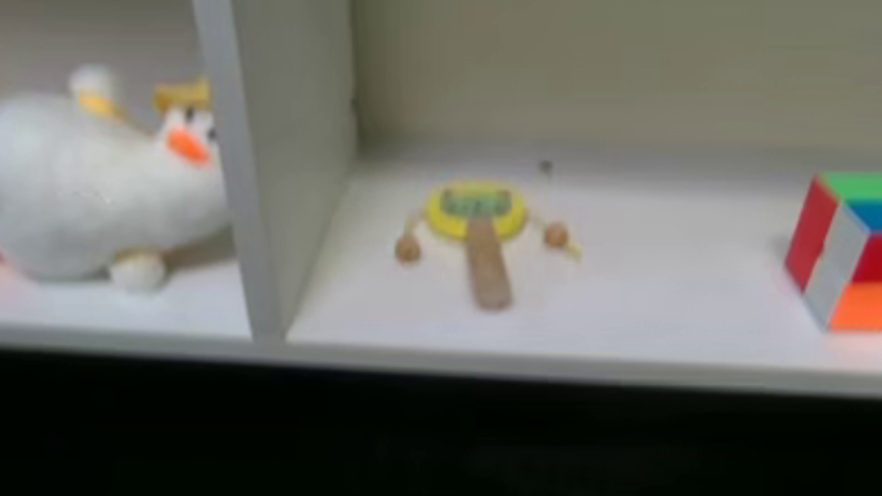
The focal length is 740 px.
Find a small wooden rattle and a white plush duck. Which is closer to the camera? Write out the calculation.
Small wooden rattle: at (472, 213), depth ≈ 36.6 cm
White plush duck: at (98, 195), depth ≈ 29.0 cm
Compare the depths: 29.0 < 36.6
Answer: white plush duck
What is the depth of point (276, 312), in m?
0.29
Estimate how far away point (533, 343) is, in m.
0.30
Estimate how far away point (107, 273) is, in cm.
32.3
